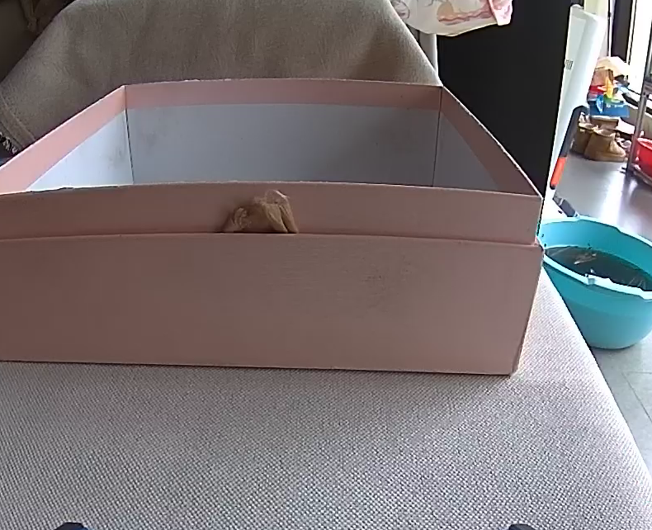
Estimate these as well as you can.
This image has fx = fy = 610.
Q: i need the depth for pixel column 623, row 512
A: about 0.157m
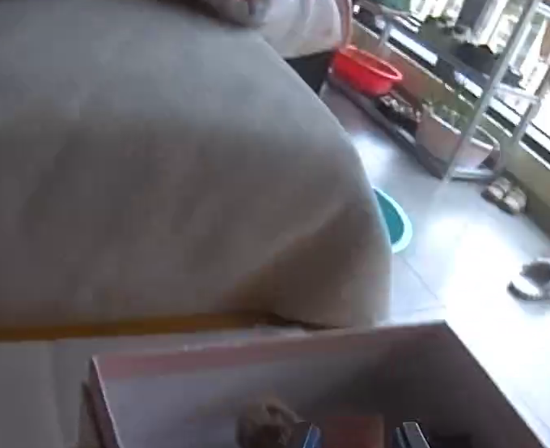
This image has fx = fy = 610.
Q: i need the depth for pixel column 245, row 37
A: about 0.414m
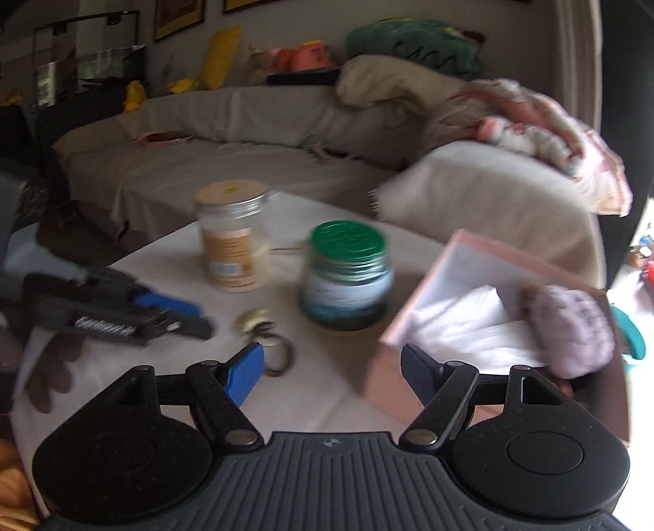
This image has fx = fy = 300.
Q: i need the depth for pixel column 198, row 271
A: about 0.338m
